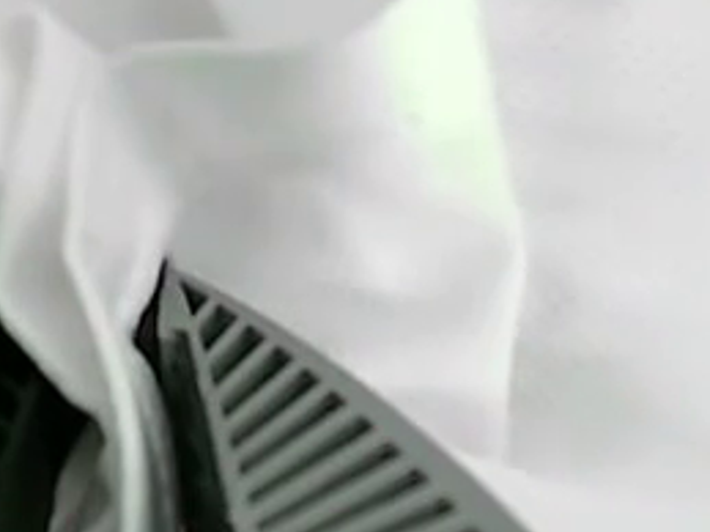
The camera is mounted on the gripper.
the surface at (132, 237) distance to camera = 14.1 centimeters
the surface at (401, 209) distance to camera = 14.8 centimeters
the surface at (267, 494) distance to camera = 10.4 centimeters
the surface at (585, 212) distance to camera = 15.9 centimeters
